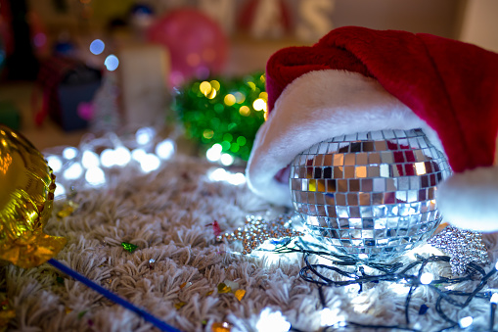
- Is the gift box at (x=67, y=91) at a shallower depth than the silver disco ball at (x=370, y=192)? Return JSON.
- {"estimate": false}
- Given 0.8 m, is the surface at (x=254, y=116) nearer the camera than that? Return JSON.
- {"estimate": false}
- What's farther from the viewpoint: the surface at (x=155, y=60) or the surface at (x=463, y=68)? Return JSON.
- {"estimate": "surface at (x=155, y=60)"}
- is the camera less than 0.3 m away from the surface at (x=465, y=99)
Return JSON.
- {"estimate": false}
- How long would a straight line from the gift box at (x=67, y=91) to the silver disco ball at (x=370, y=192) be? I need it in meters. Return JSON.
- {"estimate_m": 0.974}
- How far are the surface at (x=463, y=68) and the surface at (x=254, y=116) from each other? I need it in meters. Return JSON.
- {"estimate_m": 0.569}
